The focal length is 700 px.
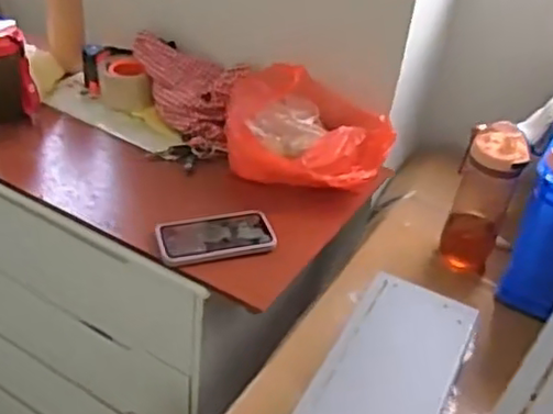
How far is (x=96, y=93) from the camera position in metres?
1.270

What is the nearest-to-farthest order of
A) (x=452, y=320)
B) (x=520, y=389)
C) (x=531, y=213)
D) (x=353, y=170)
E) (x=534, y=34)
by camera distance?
(x=520, y=389) < (x=452, y=320) < (x=531, y=213) < (x=353, y=170) < (x=534, y=34)

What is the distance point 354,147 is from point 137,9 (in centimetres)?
52.8

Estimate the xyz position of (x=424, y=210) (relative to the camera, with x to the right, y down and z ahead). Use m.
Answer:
(0.243, 0.005, 1.149)

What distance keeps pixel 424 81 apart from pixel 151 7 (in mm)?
519

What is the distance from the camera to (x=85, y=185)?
3.427 ft

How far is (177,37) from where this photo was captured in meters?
1.302

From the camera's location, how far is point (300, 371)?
33.07 inches

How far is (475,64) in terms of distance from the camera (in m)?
1.228

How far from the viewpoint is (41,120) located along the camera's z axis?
121.2 centimetres

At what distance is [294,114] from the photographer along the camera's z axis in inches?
43.08

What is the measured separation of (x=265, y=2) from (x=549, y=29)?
0.469 metres

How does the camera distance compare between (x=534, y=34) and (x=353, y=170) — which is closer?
(x=353, y=170)

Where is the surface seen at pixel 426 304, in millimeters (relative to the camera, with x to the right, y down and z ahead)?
(182, 119, 853)

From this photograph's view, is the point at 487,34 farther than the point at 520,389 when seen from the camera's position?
Yes

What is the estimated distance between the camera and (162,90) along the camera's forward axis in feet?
3.927

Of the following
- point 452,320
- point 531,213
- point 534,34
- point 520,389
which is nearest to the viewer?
point 520,389

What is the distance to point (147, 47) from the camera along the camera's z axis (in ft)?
4.000

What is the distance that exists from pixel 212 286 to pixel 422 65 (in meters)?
0.617

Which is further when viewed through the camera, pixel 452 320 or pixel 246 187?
pixel 246 187

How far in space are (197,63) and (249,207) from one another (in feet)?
1.025

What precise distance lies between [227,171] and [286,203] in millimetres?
124

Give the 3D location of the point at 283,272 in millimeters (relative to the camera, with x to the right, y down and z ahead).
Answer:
(9, 88, 927)
